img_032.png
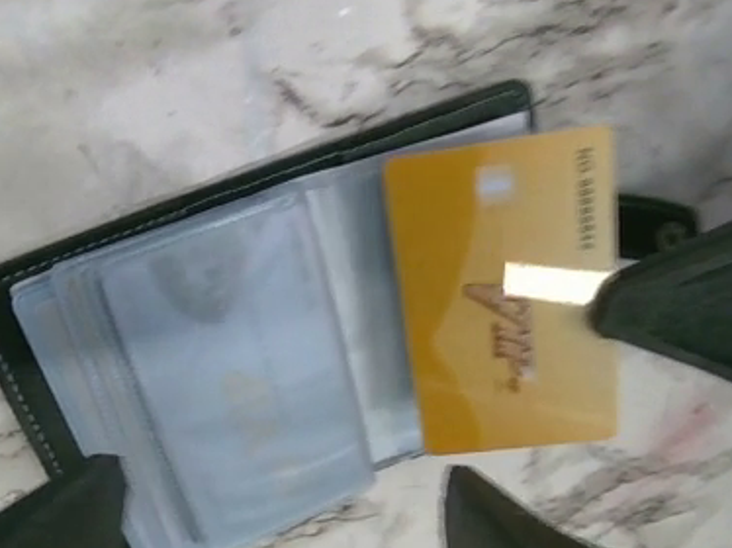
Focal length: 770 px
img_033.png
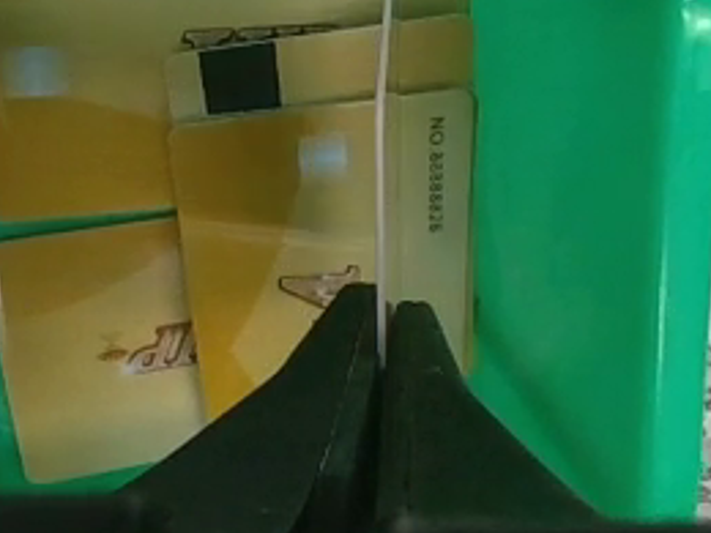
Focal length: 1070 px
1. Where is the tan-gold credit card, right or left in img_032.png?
right
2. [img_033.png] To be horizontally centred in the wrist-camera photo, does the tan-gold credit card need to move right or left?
right
